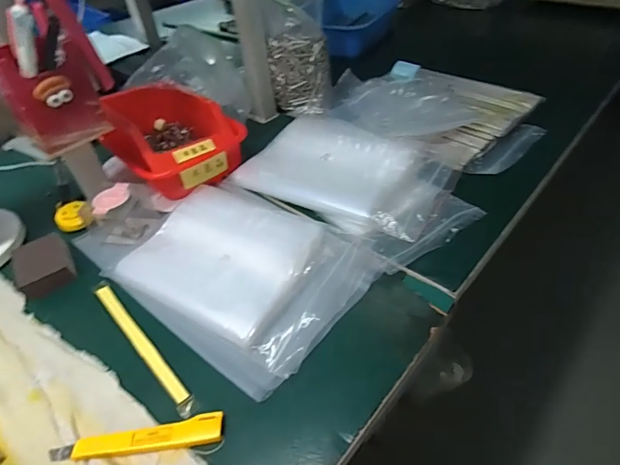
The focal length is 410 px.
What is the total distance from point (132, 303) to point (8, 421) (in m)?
0.133

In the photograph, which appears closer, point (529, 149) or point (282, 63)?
point (529, 149)

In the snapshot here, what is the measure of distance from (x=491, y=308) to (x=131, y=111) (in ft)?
2.887

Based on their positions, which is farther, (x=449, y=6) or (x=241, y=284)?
(x=449, y=6)

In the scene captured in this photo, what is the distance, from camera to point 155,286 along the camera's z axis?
1.466 feet

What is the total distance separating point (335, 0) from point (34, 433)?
1.137 meters

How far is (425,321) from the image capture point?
0.396m

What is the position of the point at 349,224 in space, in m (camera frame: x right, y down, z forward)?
(0.047, -0.009, 0.491)

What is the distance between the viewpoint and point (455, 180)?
1.706 feet

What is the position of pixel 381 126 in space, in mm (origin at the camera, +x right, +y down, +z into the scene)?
(117, -172, 662)

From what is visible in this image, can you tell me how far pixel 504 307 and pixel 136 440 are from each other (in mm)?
869

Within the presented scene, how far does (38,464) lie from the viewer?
0.337m

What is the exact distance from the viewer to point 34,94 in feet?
1.344

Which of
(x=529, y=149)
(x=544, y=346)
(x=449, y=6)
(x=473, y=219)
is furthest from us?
(x=449, y=6)

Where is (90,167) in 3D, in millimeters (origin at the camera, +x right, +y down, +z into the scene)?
(-269, -80, 528)

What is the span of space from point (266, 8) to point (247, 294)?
0.453 m

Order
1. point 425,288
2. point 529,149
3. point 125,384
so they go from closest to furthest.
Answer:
point 125,384, point 425,288, point 529,149

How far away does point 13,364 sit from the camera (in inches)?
16.12

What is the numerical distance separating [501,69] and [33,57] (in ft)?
3.847

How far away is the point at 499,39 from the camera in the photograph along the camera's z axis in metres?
1.164

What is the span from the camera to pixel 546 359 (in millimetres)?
853

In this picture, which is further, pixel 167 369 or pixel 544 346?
pixel 544 346

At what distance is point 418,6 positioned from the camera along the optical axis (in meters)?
1.261
